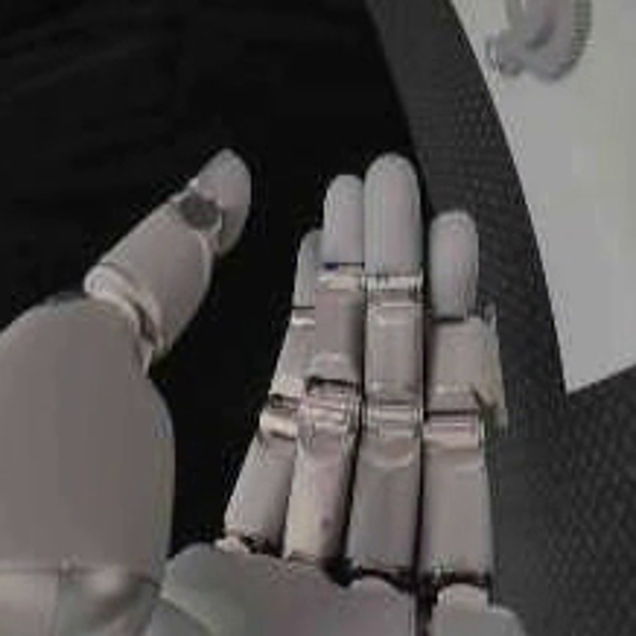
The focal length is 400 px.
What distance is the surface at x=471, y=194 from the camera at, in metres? It's roughly 0.283 m from the lens.
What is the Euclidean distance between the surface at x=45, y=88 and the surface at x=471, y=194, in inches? Just about 50.3 in.
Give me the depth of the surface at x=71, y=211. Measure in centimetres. Roughly 83.8 cm from the viewpoint.
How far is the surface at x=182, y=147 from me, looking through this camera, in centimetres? 90.5 cm, roughly.
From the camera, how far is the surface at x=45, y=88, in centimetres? About 96.7 cm from the camera.
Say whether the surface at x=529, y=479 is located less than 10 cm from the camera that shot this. Nope.
